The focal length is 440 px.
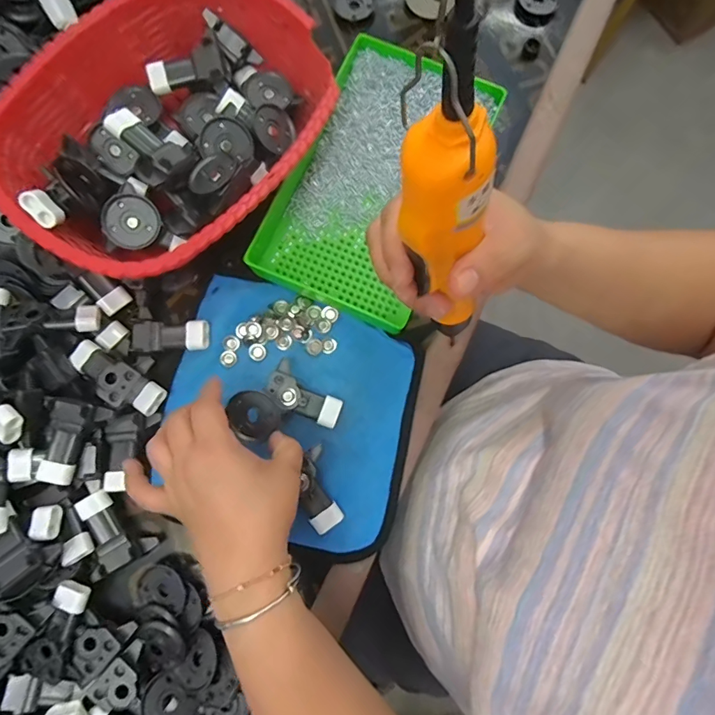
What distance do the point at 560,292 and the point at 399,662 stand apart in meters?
0.443

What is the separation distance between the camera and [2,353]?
0.339 m

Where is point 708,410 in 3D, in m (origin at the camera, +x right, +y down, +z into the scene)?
(0.174, 0.026, 0.219)

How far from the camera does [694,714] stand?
0.164 meters

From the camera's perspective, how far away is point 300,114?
403 mm

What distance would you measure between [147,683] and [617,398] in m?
0.400

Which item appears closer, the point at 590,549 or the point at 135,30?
the point at 590,549

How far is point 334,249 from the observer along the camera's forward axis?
1.307 feet

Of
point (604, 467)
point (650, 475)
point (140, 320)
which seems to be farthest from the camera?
point (140, 320)

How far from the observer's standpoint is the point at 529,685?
0.710 ft

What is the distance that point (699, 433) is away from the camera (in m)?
0.215

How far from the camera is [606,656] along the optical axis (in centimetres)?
19.5

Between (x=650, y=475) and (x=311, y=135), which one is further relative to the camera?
(x=311, y=135)

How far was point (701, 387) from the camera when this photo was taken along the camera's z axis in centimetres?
23.5

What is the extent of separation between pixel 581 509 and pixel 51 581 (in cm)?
38.8

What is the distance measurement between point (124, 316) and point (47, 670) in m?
0.279

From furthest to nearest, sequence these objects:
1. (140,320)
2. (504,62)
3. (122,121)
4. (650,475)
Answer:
(504,62) > (140,320) > (122,121) > (650,475)

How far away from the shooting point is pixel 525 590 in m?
0.244

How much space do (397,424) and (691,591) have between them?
224 mm

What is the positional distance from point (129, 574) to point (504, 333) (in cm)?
49.9

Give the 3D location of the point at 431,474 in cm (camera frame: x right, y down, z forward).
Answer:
(6.5, 10.4, 39.1)

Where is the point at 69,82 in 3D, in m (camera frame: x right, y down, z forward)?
(-0.228, -0.218, 0.349)
